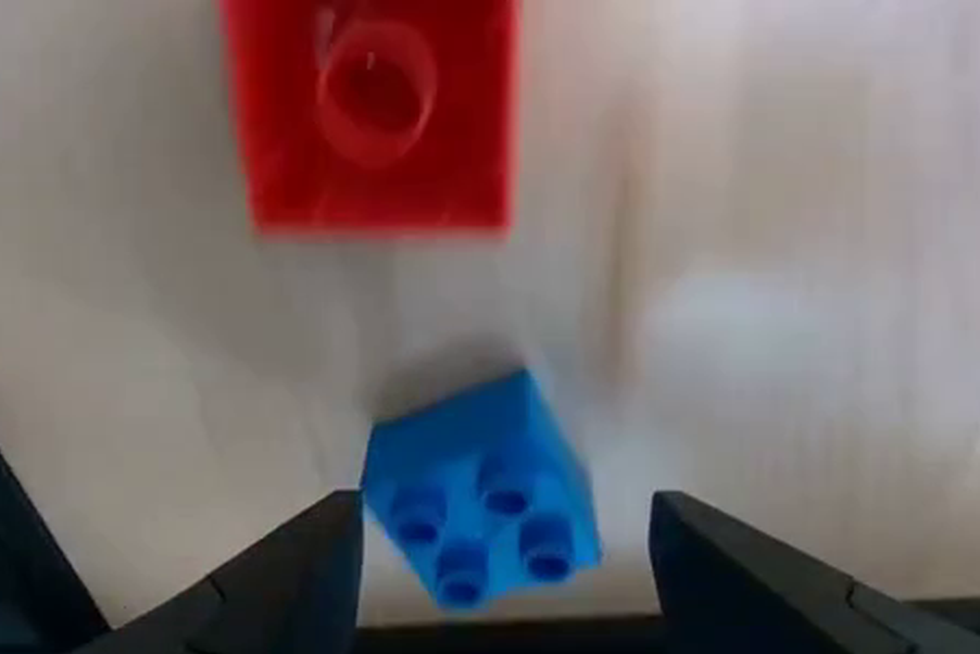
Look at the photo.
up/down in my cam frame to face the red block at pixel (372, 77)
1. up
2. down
1

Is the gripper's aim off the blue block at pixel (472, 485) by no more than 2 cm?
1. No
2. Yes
2

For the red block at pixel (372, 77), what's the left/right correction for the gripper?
1.8 cm left

